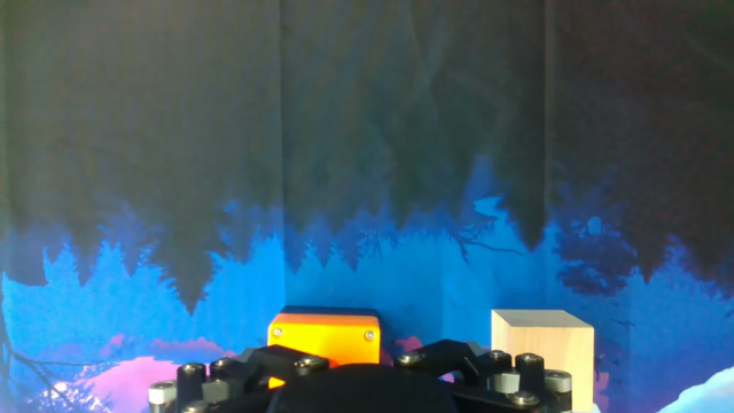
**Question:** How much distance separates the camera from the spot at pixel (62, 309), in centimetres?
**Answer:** 41.7 centimetres

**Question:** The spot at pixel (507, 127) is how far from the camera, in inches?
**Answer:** 16.7 inches

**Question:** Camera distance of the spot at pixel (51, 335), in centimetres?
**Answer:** 41.7 centimetres

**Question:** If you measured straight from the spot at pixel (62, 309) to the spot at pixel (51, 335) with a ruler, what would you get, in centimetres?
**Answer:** 2.3 centimetres

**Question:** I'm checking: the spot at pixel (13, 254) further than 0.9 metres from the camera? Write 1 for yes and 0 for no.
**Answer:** 0

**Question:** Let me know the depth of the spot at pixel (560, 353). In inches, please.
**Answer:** 14.4 inches

